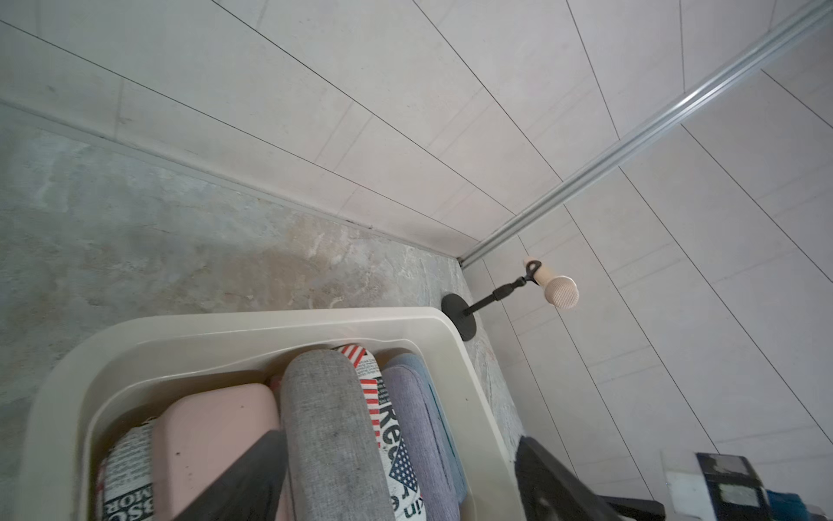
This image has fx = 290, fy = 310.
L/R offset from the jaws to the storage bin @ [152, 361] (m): 0.134 left
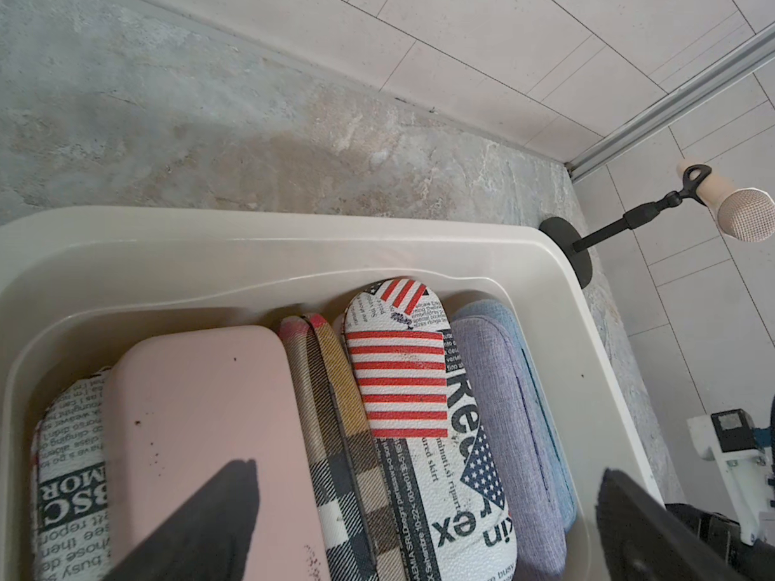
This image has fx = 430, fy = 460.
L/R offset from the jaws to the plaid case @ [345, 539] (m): 0.037 left
